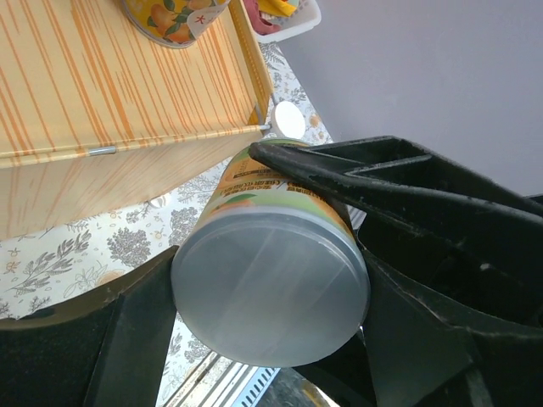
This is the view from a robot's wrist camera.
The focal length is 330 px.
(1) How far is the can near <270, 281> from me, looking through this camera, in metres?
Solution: 0.111
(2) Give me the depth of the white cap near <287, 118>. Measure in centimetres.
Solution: 28.4
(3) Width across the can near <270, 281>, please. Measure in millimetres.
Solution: 68
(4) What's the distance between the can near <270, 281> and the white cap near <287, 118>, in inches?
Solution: 7.9
